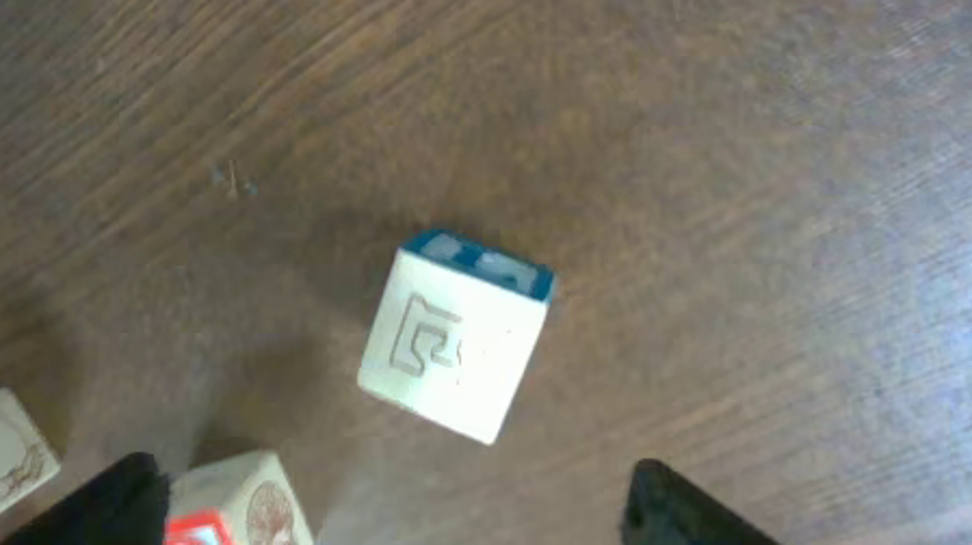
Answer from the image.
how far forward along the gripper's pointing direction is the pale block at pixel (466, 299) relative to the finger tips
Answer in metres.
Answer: 0.046
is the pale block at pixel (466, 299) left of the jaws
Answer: No
